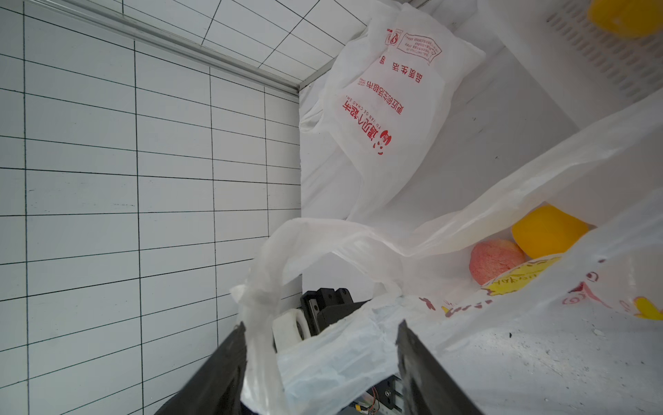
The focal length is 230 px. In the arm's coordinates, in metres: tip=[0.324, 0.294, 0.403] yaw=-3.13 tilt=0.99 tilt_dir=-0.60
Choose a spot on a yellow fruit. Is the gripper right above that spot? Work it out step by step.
Yellow fruit: at (549, 234)
Where the gripper would land: (525, 255)
Gap right in the picture ≈ 0.026 m
Gap up in the picture ≈ 0.029 m
Picture right, in the arm's axes = (cos(yaw), sin(yaw)) = (cos(-3.13), sin(-3.13)) = (-1.000, -0.012)
Picture up, in the arm's axes = (-sin(yaw), cos(yaw)) = (0.012, -1.000)
Move = gap right × picture right + gap up × picture up = 0.026 × (-1.000, -0.012) + 0.029 × (0.012, -1.000) = (-0.026, -0.029) m
New position = tip + move = (0.324, 0.294) + (-0.026, -0.029) = (0.298, 0.265) m
Distance to move = √((-0.026)² + (-0.029)²) = 0.039 m
Lined up (within 0.02 m)? 0.039 ≥ 0.02, so no
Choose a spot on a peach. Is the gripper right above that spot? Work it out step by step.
Peach: at (497, 260)
Where the gripper would land: (525, 255)
Gap right in the picture ≈ -0.027 m
Gap up in the picture ≈ -0.009 m
Picture right, in the arm's axes = (cos(yaw), sin(yaw)) = (cos(-3.13), sin(-3.13)) = (-1.000, -0.012)
Picture up, in the arm's axes = (-sin(yaw), cos(yaw)) = (0.012, -1.000)
Move = gap right × picture right + gap up × picture up = -0.027 × (-1.000, -0.012) + (-0.009) × (0.012, -1.000) = (0.027, 0.009) m
New position = tip + move = (0.324, 0.294) + (0.027, 0.009) = (0.351, 0.303) m
Distance to move = √(0.027² + 0.009²) = 0.028 m
Lined up (within 0.02 m)? 0.028 ≥ 0.02, so no
